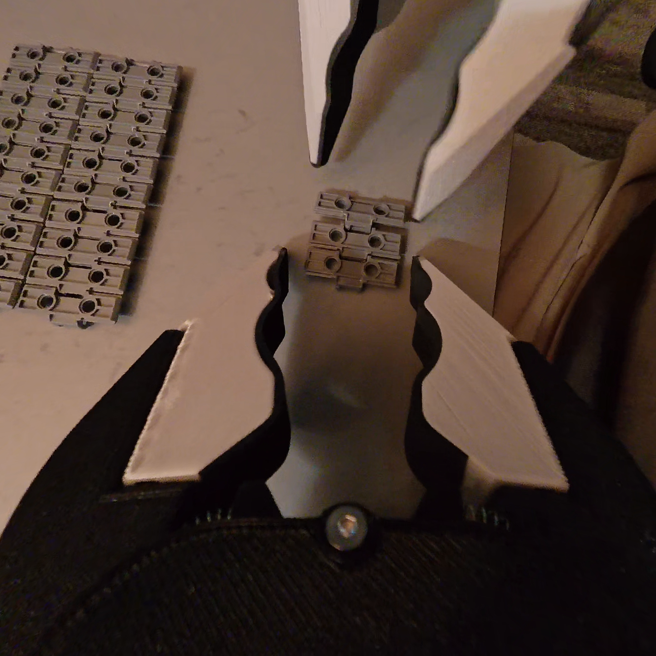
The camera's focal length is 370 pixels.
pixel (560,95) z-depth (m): 0.948
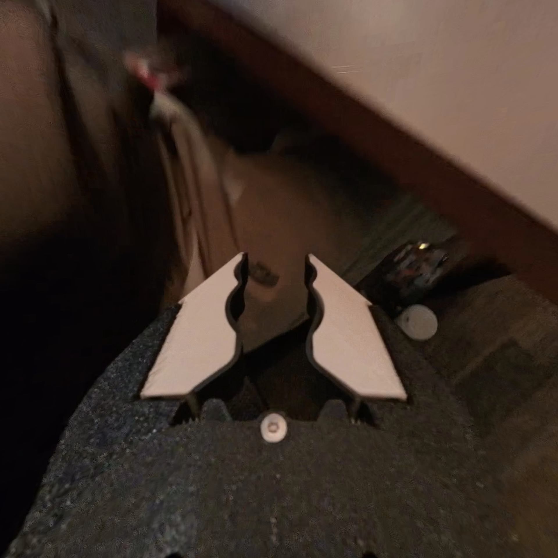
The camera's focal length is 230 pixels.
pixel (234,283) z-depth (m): 0.106
